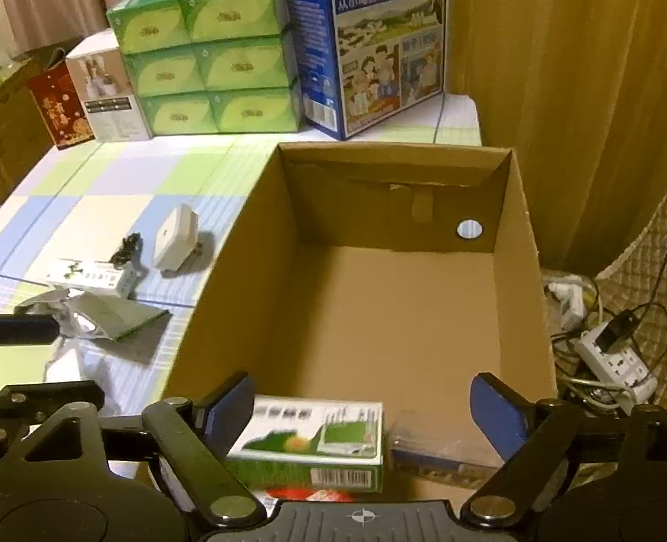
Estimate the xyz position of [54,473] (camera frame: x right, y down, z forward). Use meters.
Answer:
(-0.046, 0.033, 0.056)

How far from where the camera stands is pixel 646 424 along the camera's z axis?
0.07 m

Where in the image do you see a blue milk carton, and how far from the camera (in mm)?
(369, 36), 519 mm

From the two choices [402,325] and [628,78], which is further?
[628,78]

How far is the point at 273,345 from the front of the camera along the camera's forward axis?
1.290 ft

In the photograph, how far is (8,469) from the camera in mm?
54

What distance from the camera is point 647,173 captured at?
0.70 meters

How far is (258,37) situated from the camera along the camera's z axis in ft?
1.69

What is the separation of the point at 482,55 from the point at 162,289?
1.863ft

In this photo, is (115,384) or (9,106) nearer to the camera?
(115,384)

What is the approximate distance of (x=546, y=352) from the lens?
0.22 metres

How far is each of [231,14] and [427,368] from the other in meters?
0.48

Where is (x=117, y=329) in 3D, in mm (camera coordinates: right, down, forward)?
(-203, 54, 378)

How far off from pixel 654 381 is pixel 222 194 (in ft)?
2.33

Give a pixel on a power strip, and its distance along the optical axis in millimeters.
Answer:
(620,367), 578 millimeters

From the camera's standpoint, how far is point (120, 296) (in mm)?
442

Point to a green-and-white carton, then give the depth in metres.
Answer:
(313, 435), 0.272 metres

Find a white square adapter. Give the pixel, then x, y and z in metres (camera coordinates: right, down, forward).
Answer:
[177, 237], at (-0.161, -0.034, 0.438)

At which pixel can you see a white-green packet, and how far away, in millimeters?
[120,315], 395 millimeters

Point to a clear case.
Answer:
(440, 447)

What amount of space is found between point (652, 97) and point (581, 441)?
791 millimetres

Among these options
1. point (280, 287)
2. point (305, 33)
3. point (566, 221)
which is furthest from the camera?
point (566, 221)

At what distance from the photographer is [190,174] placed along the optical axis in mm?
599
